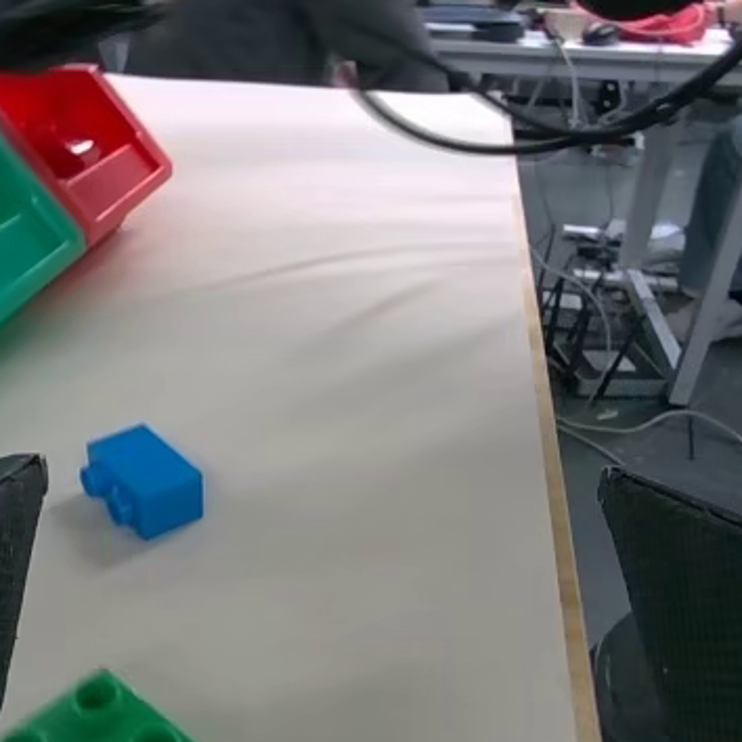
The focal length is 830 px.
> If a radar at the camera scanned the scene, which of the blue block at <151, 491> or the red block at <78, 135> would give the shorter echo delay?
The blue block.
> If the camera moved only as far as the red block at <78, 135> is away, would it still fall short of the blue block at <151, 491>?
No.
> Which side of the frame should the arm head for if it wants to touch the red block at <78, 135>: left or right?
Left.
